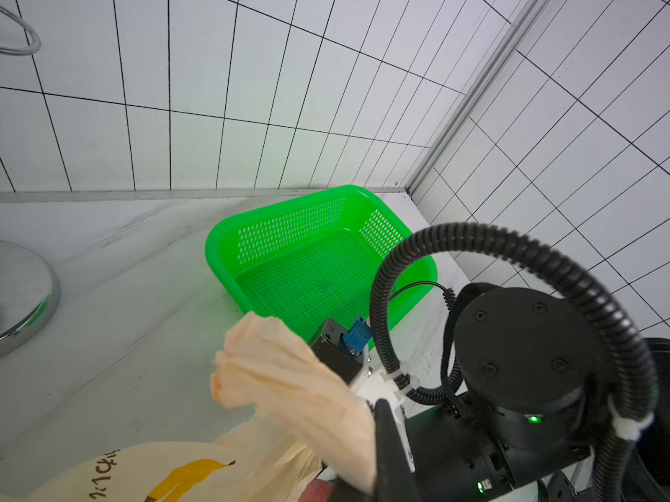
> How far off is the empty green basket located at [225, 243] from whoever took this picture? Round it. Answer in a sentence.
In this image, the depth of the empty green basket located at [225, 243] is roughly 42 cm.
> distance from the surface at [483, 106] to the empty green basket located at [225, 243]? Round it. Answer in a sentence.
The direct distance between the surface at [483, 106] and the empty green basket located at [225, 243] works out to 71 cm.
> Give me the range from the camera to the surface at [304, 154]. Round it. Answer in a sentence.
By my estimate, the surface at [304, 154] is 63 cm from the camera.
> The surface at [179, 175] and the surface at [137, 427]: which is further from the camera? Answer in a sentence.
Of the two, the surface at [179, 175] and the surface at [137, 427], the farther is the surface at [179, 175].
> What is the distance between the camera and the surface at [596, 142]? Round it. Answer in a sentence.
The image puts the surface at [596, 142] at a depth of 53 cm.
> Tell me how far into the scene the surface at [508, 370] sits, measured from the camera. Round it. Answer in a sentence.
The distance from the camera to the surface at [508, 370] is 12 cm.
